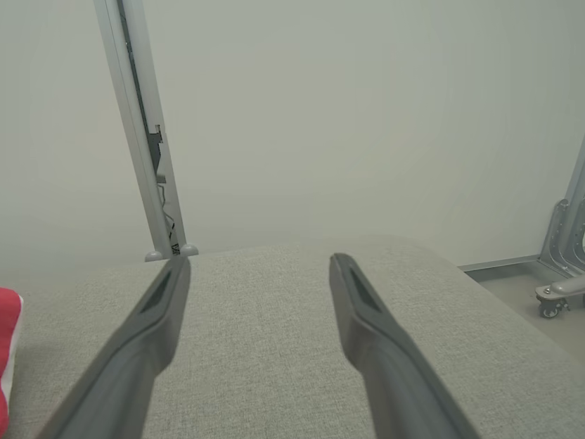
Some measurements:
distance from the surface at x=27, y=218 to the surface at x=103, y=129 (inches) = 9.5
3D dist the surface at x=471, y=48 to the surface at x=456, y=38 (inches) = 1.6
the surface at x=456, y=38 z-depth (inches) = 28.2
